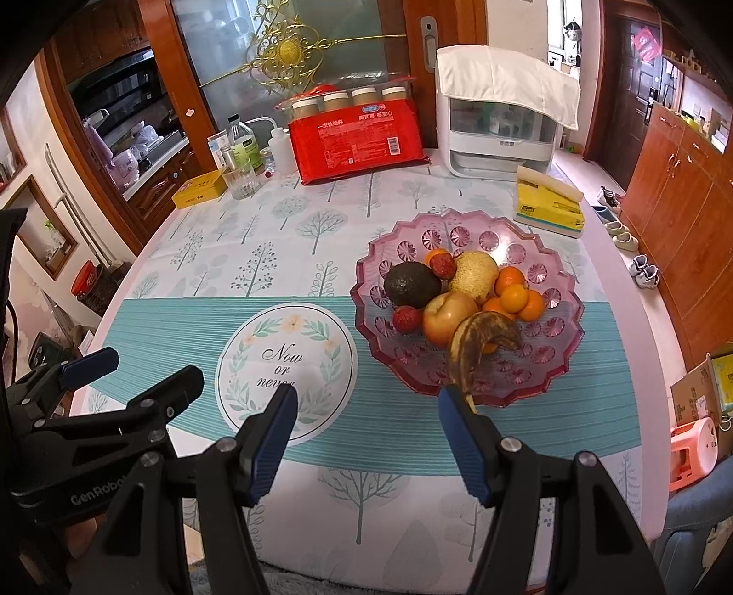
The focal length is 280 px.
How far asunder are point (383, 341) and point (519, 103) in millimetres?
480

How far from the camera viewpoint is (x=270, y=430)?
8.6cm

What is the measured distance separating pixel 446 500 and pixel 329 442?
143 mm

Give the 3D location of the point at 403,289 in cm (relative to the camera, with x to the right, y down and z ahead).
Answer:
(4.1, -1.0, 31.0)

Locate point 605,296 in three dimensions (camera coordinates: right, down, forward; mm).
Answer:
(388, -10, 333)

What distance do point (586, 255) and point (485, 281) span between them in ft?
0.888

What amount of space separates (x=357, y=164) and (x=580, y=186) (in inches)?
89.59

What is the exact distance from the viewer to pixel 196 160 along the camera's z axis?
1538mm

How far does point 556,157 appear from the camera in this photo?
2078 millimetres

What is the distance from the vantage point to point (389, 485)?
0.242 m

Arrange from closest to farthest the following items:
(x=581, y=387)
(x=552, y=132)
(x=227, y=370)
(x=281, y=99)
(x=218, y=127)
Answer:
1. (x=581, y=387)
2. (x=227, y=370)
3. (x=552, y=132)
4. (x=281, y=99)
5. (x=218, y=127)

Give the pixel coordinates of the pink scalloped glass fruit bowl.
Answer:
(542, 390)

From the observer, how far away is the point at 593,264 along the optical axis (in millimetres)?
374

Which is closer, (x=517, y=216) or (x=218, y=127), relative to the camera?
(x=517, y=216)

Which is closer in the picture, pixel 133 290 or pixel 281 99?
pixel 133 290

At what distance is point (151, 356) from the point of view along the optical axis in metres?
0.383

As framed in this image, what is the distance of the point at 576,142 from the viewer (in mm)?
2107

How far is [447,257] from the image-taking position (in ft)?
1.031
